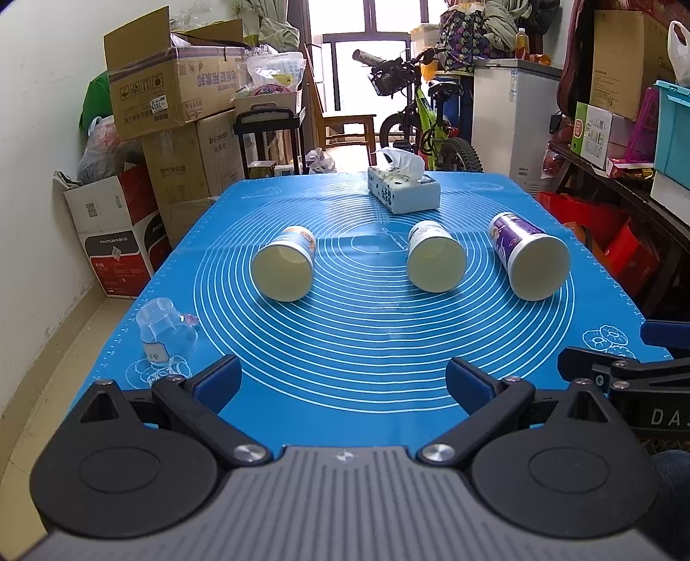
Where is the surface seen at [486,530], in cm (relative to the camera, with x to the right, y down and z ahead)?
(2.2, 4.0, 3.6)

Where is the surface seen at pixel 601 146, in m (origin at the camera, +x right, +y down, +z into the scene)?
(0.860, -0.460, 0.757)

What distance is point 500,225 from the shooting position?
371 mm

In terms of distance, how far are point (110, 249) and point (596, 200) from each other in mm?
1915

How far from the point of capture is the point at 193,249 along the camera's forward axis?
1.532 feet

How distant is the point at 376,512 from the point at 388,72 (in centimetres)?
169.2

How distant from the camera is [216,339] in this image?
0.308 meters

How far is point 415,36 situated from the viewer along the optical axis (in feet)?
7.049

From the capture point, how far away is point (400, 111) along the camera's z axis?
1.488 meters

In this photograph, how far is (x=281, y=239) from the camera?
0.337 m

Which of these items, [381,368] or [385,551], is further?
[381,368]

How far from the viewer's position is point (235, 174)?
0.989 meters

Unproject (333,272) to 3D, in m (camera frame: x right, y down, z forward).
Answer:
(-0.016, -0.013, 0.393)

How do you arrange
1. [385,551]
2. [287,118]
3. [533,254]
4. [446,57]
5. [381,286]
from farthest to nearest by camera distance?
1. [446,57]
2. [287,118]
3. [381,286]
4. [533,254]
5. [385,551]

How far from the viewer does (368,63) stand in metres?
1.240

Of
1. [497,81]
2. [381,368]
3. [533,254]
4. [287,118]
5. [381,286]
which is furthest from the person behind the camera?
[497,81]

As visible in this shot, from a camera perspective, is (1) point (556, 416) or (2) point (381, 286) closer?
(1) point (556, 416)

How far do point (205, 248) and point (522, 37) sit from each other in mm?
1607

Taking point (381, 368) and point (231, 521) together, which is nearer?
point (231, 521)

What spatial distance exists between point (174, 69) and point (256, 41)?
1.159 metres

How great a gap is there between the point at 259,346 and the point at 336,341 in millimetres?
75

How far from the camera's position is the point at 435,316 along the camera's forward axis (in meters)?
0.319

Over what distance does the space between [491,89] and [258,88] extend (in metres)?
1.280
